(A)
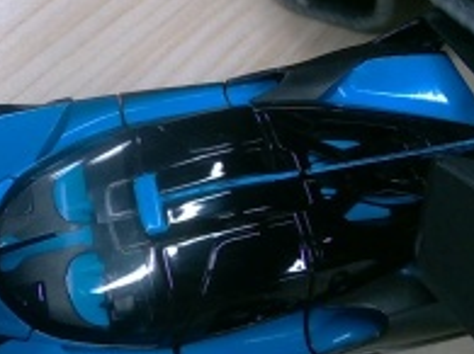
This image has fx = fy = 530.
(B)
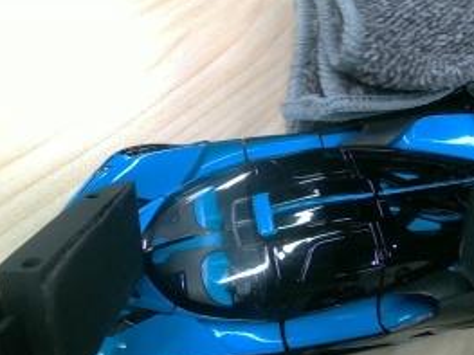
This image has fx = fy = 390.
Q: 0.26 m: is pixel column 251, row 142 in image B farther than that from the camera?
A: No
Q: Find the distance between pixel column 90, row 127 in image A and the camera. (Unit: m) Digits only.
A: 0.110
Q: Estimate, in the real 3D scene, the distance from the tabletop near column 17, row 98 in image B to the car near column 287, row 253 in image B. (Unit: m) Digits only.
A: 0.133
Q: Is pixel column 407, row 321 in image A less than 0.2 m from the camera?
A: Yes
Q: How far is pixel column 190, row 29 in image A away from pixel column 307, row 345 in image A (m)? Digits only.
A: 0.098
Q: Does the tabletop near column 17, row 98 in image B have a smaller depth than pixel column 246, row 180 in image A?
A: No
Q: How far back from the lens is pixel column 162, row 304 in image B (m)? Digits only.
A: 0.095
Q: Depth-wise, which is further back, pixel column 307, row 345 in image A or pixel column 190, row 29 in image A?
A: pixel column 190, row 29 in image A
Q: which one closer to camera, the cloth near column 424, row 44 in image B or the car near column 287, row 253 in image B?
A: car
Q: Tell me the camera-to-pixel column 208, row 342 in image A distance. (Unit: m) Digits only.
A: 0.095
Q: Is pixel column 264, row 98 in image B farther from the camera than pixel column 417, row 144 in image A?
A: Yes
